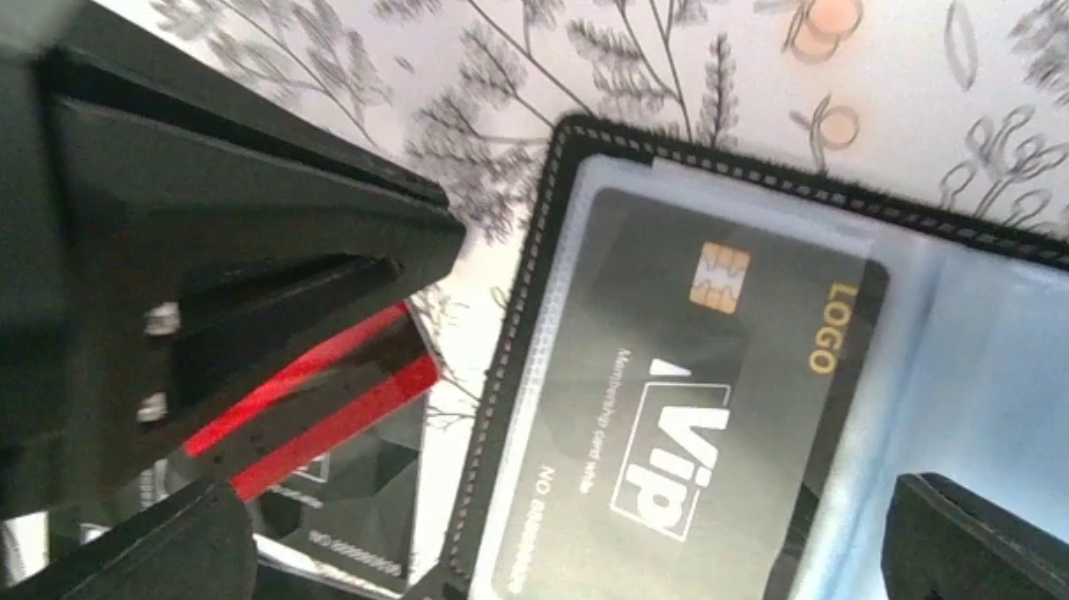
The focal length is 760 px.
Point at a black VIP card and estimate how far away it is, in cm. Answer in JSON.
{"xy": [719, 314], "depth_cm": 13.3}
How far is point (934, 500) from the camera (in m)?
0.09
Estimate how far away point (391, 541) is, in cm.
17.7
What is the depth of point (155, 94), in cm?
11.4
